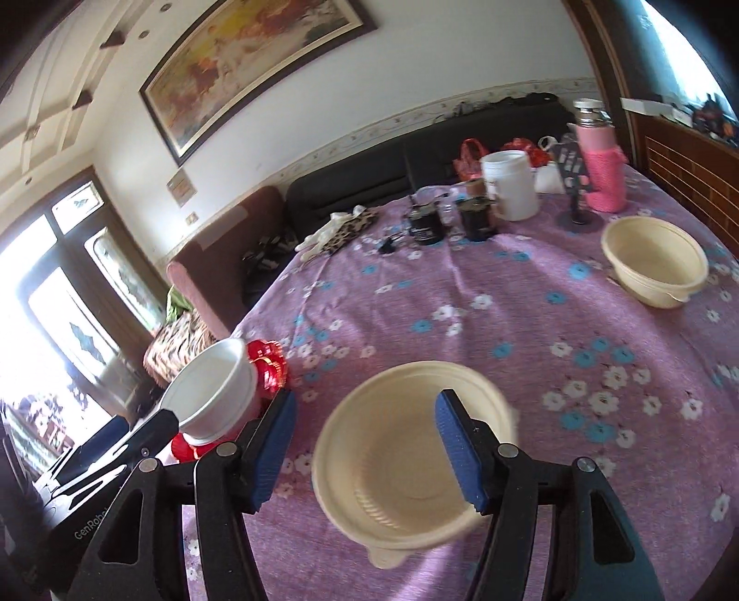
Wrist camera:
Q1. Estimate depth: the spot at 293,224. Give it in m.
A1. 1.710 m.

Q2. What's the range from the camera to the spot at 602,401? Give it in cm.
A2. 16.4 cm.

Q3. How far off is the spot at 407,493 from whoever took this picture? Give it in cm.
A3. 18.6 cm.

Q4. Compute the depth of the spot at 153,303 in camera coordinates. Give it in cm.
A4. 266.4 cm.

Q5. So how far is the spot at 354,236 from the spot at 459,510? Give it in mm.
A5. 590 mm.

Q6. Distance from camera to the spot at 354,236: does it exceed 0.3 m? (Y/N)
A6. Y.

